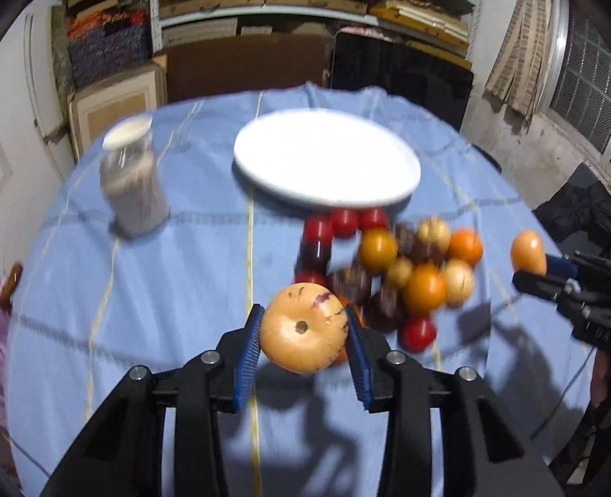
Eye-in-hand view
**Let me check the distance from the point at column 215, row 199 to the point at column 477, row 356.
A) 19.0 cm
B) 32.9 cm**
B) 32.9 cm

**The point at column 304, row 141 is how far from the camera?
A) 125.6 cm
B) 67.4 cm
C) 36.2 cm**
C) 36.2 cm

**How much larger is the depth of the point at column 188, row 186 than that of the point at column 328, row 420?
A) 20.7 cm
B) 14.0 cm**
B) 14.0 cm

